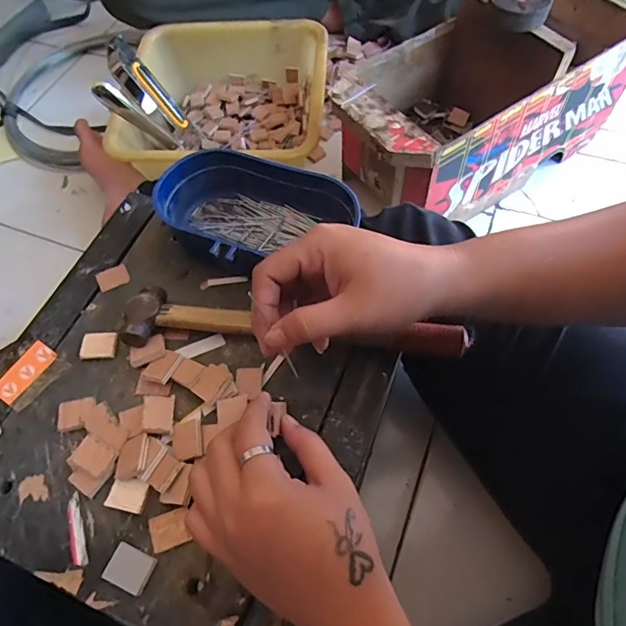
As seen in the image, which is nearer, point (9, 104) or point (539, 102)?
point (539, 102)

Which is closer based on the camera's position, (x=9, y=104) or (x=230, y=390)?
(x=230, y=390)

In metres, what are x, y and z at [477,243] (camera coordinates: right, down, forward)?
(0.096, -0.041, 0.270)

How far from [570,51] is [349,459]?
46.8 cm

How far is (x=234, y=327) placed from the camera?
32.6cm

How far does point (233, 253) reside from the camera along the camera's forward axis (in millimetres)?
322

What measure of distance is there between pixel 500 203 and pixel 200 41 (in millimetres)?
494

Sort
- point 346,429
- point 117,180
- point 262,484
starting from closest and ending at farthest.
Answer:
point 262,484 → point 346,429 → point 117,180

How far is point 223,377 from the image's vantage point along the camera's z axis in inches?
12.20

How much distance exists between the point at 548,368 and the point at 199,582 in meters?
0.31

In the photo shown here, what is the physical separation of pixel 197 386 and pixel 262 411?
0.217ft

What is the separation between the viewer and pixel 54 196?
0.70 meters

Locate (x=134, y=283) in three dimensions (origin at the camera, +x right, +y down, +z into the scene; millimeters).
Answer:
(-143, -24, 371)

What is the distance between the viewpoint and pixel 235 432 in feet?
0.84

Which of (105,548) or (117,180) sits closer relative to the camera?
(105,548)

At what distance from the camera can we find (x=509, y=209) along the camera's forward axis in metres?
0.64

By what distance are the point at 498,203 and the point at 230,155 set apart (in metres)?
0.43

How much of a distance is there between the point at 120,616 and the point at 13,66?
0.99 m

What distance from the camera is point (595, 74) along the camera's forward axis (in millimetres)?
535

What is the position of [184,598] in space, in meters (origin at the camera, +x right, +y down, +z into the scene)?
(-0.073, 0.162, 0.262)

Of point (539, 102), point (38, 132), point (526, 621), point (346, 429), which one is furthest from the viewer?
point (38, 132)

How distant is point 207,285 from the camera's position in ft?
1.20

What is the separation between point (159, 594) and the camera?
0.865 ft
